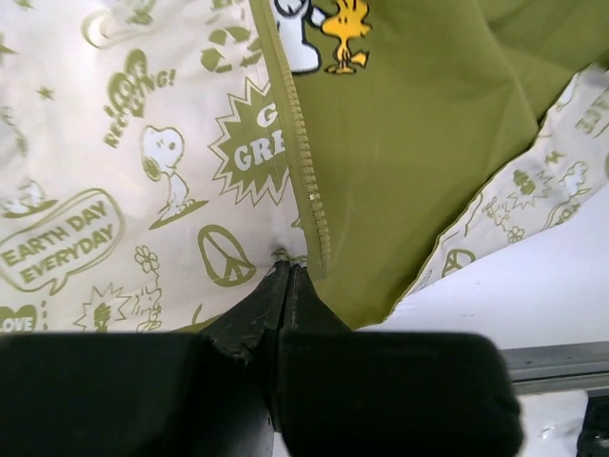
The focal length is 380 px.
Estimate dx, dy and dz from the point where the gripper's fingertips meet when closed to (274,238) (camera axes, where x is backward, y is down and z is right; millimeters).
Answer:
(-5, -14, -6)

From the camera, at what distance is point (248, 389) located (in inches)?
2.07

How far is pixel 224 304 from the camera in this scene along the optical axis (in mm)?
166

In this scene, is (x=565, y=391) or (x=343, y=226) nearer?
(x=343, y=226)

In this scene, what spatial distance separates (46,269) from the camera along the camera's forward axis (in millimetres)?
177

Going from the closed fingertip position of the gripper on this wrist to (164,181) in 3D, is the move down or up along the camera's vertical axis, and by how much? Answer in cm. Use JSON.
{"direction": "up", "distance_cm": 4.0}

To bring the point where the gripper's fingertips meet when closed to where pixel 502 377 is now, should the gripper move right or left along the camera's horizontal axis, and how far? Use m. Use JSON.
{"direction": "right", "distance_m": 0.023}

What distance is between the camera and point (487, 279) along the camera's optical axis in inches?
11.86

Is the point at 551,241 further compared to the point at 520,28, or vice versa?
the point at 551,241

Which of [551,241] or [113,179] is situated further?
[551,241]

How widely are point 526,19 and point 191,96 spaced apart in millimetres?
234

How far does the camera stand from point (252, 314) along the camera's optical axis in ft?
0.304

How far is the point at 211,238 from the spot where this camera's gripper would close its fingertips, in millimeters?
38

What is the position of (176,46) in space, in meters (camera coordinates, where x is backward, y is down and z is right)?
(-0.183, -0.092, -0.063)

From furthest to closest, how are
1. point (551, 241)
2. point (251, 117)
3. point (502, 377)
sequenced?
point (551, 241), point (251, 117), point (502, 377)

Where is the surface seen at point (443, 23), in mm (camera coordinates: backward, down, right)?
(-242, -136, 91)

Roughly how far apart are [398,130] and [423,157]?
0.089ft

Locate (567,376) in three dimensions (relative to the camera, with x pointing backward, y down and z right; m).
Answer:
(-0.351, 0.137, 0.250)

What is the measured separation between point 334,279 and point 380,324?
0.179ft

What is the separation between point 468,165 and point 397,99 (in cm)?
7.4

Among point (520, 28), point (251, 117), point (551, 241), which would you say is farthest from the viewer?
point (551, 241)

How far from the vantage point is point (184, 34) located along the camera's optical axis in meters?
0.184

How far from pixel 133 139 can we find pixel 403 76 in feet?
0.581

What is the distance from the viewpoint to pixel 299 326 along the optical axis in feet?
0.278

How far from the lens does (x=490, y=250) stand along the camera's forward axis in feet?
0.947

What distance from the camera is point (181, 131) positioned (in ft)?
0.555
